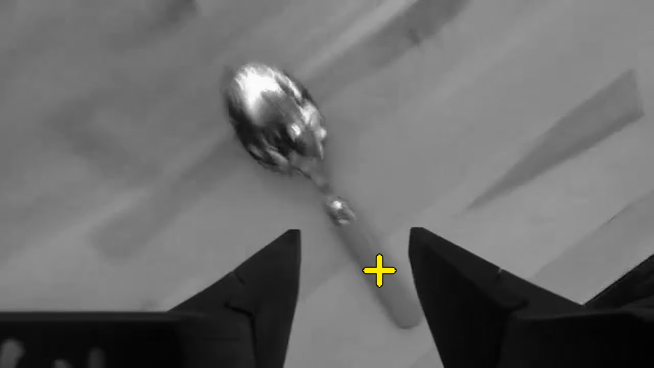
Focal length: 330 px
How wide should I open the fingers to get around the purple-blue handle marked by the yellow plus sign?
19 millimetres
